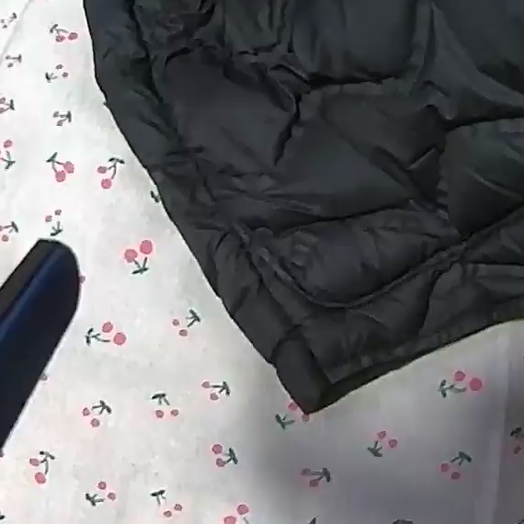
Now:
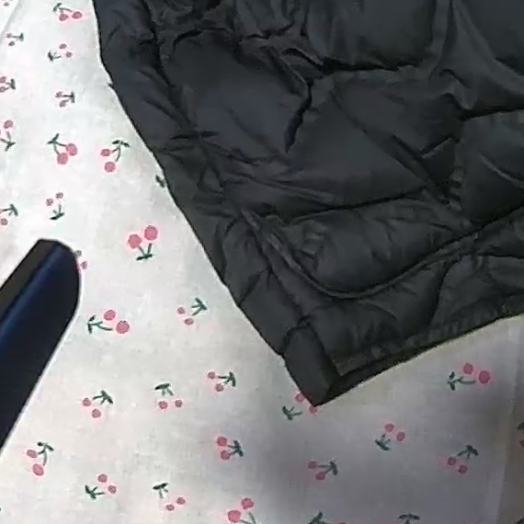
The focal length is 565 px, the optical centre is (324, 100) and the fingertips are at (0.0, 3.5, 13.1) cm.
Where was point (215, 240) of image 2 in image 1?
[208, 253]
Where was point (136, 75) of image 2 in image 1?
[130, 94]
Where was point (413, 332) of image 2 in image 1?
[403, 340]
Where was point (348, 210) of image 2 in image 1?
[337, 222]
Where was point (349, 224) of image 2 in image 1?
[338, 235]
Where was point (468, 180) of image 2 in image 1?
[453, 190]
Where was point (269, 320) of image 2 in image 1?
[261, 330]
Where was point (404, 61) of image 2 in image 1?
[388, 74]
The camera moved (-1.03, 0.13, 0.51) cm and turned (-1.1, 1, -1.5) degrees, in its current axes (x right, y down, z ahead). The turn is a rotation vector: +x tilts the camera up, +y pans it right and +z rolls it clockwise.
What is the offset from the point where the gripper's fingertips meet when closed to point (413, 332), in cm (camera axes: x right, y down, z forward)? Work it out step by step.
Match in image 1: (403, 340)
Lens distortion: noticeable, but triangulation still works here
Without the rotation = (403, 340) rotated by (1.1, -1, 1.5) degrees = (386, 329)
Shift in x = 386 − 413 = -27 px
Pixels from centre = 386 − 324 = 62 px
Depth = (focal length × move right − pixels from centre × move ahead) ÷ shift = (565 × (-1.03) − 62 × 0.51) ÷ (-27) = (-581.95 − 31.62) ÷ (-27) = -613.57 ÷ (-27) = 22.7 cm
Right of the camera ≈ 3.8 cm
Down from the camera ≈ 10.0 cm
From the fingertips = (right, down, depth) − fingertips = (3.8, 10.0, 22.7) − (0.0, 3.5, 13.1) = (3.8, 6.5, 9.6) cm
Between the fingers? no
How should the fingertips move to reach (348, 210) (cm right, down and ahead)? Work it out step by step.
Match in image 1: (337, 222)
Lens distortion: small
Without the rotation = (337, 222) rotated by (1.1, -1, 1.5) degrees = (324, 211)
Shift in x = 324 − 348 = -24 px
Pixels from centre = 324 − 324 = 0 px
Depth = (focal length × move right − pixels from centre × move ahead) ÷ shift = (565 × (-1.03) − 0 × 0.51) ÷ (-24) = (-581.95 − 0) ÷ (-24) = -581.95 ÷ (-24) = 24.2 cm
Right of the camera = (x − centre x) × depth ÷ focal length = (348 − 324) × 24.2 ÷ 565 = 1.0 cm
Down from the camera = (y − centre y) × depth ÷ focal length = (210 − 100) × 24.2 ÷ 565 = 4.7 cm
From the fingertips = (right, down, depth) − fingertips = (1.0, 4.7, 24.2) − (0.0, 3.5, 13.1) = (1.0, 1.2, 11.1) cm
Between the fingers? no
